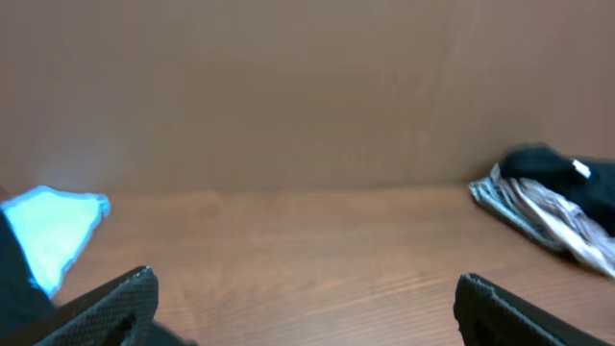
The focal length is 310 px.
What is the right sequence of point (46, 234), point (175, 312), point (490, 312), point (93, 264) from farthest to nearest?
point (46, 234), point (93, 264), point (175, 312), point (490, 312)

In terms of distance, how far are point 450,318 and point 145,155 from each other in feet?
1.86

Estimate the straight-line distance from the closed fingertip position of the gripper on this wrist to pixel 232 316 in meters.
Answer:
0.35

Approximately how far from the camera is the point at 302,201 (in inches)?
25.06

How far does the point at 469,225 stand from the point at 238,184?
46.8 cm

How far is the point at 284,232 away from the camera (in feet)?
1.80

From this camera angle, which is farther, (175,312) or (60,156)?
(60,156)

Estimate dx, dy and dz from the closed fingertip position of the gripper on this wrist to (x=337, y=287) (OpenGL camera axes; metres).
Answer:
(0.043, -0.132, -0.358)

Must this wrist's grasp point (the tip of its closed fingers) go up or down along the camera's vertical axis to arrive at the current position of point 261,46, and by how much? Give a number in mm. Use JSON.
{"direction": "up", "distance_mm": 238}

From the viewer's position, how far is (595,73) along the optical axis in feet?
2.18

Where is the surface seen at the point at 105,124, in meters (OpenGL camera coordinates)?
(-0.349, 0.085, -0.530)

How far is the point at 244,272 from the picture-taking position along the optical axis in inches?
18.29

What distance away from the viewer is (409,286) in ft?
1.53

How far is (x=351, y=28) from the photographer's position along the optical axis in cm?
50.8

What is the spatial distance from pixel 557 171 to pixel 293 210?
489 millimetres

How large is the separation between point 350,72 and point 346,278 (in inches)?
13.67

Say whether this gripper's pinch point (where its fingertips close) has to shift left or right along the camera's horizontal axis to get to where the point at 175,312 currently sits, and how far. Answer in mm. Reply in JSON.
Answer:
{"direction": "left", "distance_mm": 170}

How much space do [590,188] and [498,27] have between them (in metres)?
0.32

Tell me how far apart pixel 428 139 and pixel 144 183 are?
590mm

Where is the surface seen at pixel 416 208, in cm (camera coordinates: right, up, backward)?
(22.4, -7.1, -64.7)

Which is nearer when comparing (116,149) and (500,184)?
(116,149)

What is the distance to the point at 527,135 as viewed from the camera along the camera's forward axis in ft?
2.38

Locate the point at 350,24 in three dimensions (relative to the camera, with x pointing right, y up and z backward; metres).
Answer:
(0.067, 0.242, -0.505)

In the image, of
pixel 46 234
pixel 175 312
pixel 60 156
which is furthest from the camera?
pixel 60 156

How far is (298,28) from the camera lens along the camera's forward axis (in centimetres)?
49.2

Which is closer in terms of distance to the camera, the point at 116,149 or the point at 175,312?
the point at 175,312

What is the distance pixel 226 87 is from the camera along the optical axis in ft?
1.73
